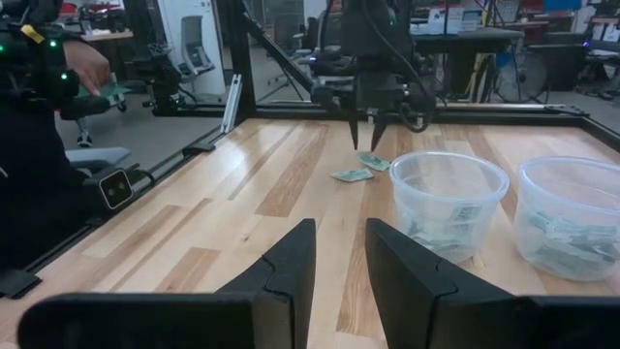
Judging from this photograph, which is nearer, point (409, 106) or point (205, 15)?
point (409, 106)

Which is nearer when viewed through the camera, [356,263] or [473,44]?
[356,263]

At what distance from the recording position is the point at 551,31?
3.567 meters

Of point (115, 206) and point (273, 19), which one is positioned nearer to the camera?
point (115, 206)

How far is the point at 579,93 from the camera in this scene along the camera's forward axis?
3.557 meters

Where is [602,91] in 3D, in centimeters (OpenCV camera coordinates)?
(321.4, -93.0, 344.8)

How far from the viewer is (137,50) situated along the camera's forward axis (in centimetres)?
71.9

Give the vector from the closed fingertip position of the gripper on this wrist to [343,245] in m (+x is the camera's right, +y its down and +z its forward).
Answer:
(0.026, 0.058, 0.238)

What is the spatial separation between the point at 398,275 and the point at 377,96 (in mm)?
360

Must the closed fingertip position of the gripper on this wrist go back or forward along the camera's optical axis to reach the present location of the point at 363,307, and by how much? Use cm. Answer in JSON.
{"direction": "forward", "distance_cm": 16.4}

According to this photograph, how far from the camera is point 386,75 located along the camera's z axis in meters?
0.408

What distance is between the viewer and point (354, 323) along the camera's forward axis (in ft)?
0.851

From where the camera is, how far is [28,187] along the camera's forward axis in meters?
0.401

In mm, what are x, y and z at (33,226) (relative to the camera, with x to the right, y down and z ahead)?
(-341, 62, 384)

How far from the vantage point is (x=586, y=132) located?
60.9cm

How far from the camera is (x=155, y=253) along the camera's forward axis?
347mm

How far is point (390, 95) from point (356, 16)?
103mm

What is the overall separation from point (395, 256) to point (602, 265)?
0.300 m

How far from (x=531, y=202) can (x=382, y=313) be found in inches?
10.27

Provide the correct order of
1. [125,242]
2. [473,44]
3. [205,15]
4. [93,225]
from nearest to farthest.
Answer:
[125,242]
[93,225]
[473,44]
[205,15]

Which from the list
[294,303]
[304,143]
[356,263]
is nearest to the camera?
[294,303]

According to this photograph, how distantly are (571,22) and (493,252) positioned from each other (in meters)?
4.661

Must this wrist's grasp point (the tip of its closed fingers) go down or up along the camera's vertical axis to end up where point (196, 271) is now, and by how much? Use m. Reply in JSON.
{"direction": "down", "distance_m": 0.079}

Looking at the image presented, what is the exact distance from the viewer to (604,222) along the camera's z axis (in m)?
0.241

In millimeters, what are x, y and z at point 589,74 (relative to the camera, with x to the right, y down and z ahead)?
(3144, -1147, 3523)

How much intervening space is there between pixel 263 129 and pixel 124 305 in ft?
2.302

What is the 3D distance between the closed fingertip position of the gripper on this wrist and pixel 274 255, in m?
0.038
